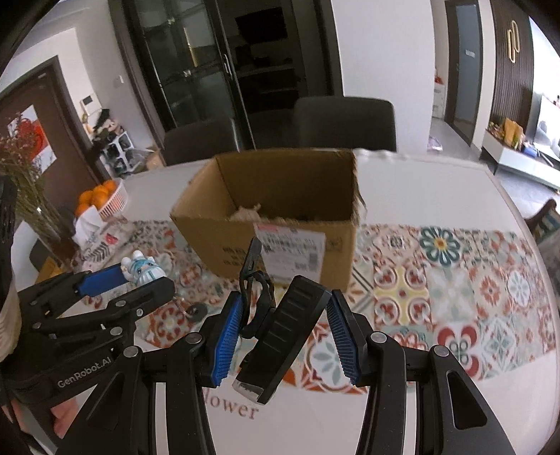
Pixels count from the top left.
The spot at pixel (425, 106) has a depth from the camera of 104.9 cm.
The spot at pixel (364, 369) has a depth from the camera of 5.9 cm.
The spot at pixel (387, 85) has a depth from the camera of 103.8 cm.
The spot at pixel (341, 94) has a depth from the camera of 116.8 cm.
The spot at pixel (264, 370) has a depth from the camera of 9.2 cm.
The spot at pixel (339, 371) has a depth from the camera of 23.5 cm.
